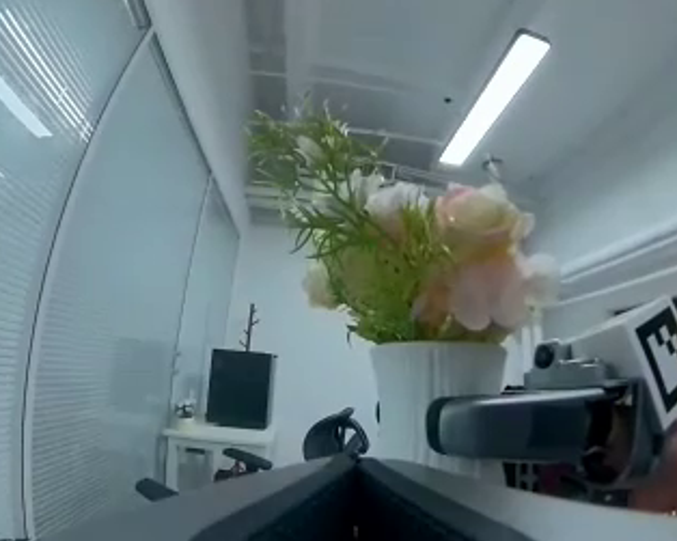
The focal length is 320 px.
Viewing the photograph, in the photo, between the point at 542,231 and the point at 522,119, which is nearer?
the point at 522,119

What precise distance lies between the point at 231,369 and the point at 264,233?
174.4 centimetres

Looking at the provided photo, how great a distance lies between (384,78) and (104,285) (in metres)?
2.478

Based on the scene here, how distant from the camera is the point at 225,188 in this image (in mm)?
2403

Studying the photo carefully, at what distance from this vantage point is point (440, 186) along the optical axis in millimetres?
3239

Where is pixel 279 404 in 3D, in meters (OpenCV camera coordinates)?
(-0.560, 1.242, 2.857)

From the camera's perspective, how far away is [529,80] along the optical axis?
7.040ft

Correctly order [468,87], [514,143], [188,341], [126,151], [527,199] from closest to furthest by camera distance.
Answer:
[126,151] < [188,341] < [468,87] < [514,143] < [527,199]

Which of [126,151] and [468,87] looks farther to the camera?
[468,87]

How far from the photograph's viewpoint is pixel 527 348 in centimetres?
299.0

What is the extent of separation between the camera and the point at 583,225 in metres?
2.555

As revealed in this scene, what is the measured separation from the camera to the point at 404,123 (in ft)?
9.587

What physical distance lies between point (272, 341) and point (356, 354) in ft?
2.681

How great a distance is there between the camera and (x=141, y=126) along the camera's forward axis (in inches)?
47.18

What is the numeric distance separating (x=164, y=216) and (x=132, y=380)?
80.0cm

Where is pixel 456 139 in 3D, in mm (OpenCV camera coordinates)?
(834, -957, 2195)

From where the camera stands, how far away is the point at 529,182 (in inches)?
128.30

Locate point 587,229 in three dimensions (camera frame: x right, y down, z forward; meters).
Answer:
(2.239, -0.408, 2.506)

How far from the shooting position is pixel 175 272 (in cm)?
171.0

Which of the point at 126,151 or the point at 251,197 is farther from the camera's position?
the point at 251,197

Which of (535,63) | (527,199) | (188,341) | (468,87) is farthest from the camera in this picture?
(527,199)

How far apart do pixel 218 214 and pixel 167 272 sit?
0.905m

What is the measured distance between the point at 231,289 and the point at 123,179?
1938 mm
